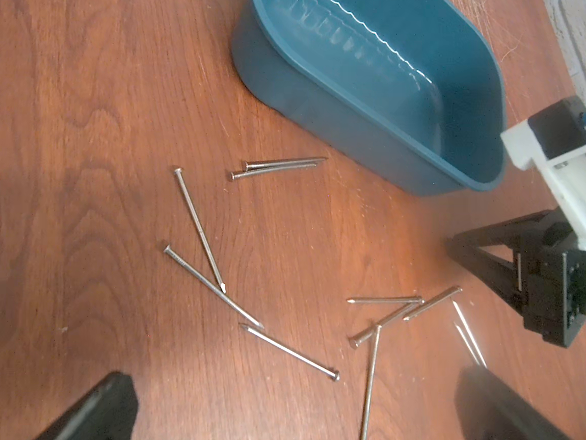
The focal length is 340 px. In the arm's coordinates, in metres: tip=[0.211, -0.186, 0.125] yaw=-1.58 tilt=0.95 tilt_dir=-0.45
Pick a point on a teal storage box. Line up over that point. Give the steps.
Teal storage box: pixel (348, 28)
Going straight down, the gripper lands at: (192, 348)
Offset right in the picture ≈ 0.119 m
Offset up in the picture ≈ 0.256 m
Picture right, in the arm's axes = (cos(yaw), sin(yaw)) = (cos(-1.58), sin(-1.58)) = (-0.009, -1.000)
Picture up, in the arm's axes = (-sin(yaw), cos(yaw)) = (1.000, -0.009)
Move = offset right * picture right + offset up * picture up = 0.119 * (-0.009, -1.000) + 0.256 * (1.000, -0.009) = (0.255, -0.121) m
Goal = tip + move = (0.211, -0.186) + (0.255, -0.121) = (0.466, -0.307) m
Length of the move = sqrt(0.255^2 + (-0.121)^2) = 0.282 m
Already lined up (within 0.02 m)? 0.282 >= 0.02, so no
